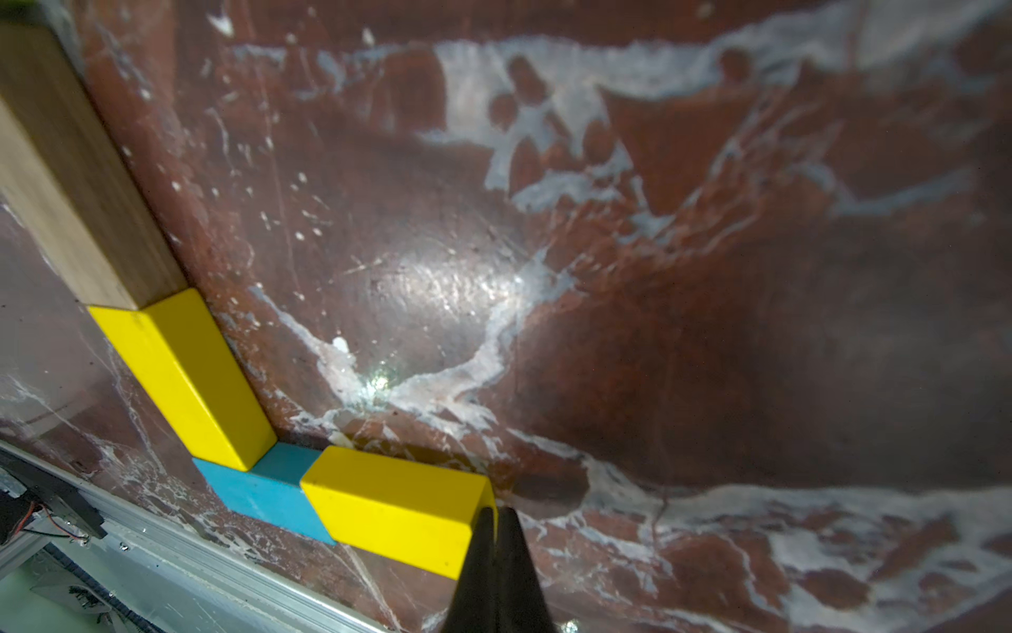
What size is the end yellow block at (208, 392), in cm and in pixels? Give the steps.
Real size ≈ 5.9 cm
Endpoints: (147, 307), (257, 460)
Size in the image = √((257 - 147)² + (460 - 307)²) = 188 px
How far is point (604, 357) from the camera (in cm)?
7.2
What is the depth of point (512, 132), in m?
0.058
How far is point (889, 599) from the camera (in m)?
0.077
